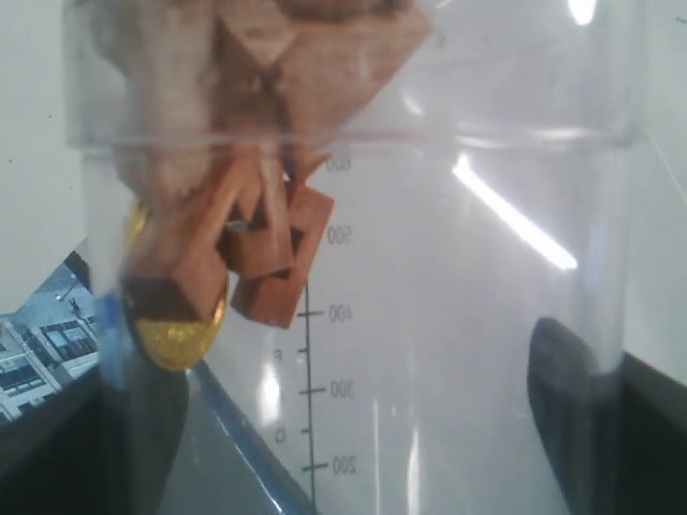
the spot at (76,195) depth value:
0.50 metres
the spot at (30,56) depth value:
0.34 metres
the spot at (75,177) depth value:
0.48 metres
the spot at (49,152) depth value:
0.43 metres
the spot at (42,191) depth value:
0.46 metres
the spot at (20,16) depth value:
0.32 metres
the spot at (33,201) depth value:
0.46 metres
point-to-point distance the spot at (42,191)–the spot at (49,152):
0.05 metres
